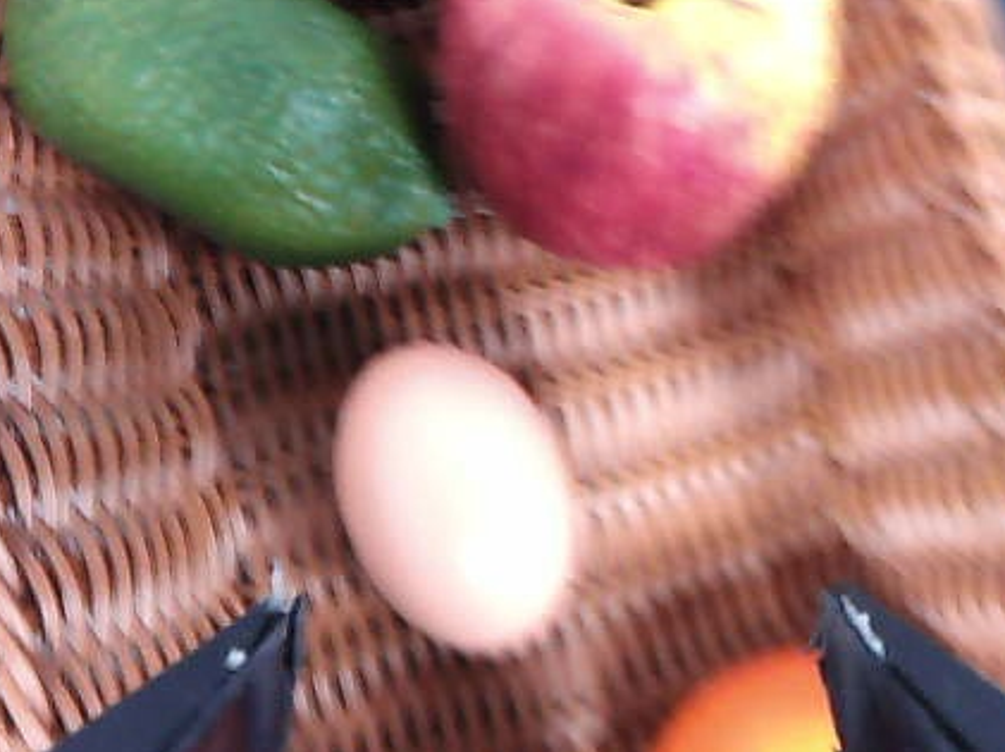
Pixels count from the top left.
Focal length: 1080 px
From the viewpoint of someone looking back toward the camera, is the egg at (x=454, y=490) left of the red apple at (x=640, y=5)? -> No
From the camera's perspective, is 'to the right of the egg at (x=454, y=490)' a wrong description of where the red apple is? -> No
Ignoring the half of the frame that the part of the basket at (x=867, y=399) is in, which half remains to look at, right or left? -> Left
